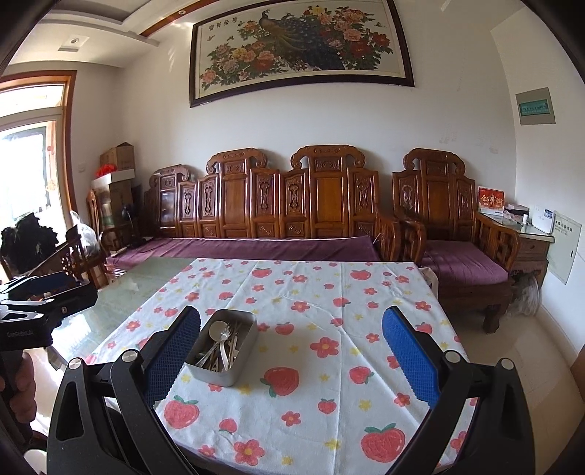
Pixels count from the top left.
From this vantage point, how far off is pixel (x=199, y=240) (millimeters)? Roughly 1678 millimeters.
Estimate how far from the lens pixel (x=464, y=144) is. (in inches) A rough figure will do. Around 48 inches.
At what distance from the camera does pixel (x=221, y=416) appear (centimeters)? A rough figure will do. 33 centimeters from the camera.
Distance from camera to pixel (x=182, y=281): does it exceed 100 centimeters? No.
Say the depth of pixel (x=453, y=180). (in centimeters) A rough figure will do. Depth: 127 centimeters.
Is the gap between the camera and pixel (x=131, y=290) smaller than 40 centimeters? No.
